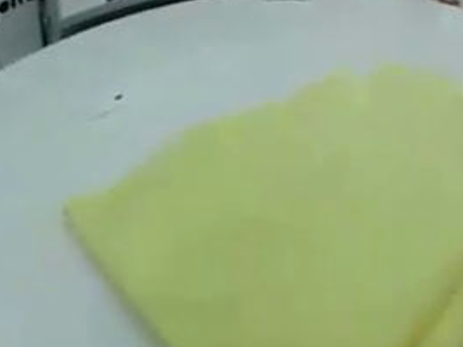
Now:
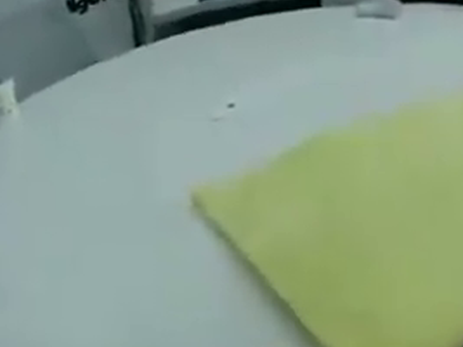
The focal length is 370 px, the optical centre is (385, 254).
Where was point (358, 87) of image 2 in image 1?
[262, 65]
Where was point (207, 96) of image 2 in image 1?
[96, 91]
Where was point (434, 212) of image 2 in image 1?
[358, 200]
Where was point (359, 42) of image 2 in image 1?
[266, 22]
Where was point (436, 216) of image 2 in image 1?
[360, 204]
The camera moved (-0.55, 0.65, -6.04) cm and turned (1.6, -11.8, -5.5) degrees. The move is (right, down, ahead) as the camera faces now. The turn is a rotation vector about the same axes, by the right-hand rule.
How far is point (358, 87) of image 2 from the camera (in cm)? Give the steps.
Match in image 1: (262, 65)
Lens distortion: too large to triangulate
Depth ≈ 44.3 cm
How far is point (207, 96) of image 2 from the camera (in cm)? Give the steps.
Match in image 1: (96, 91)
Lens distortion: too large to triangulate
Depth ≈ 40.9 cm
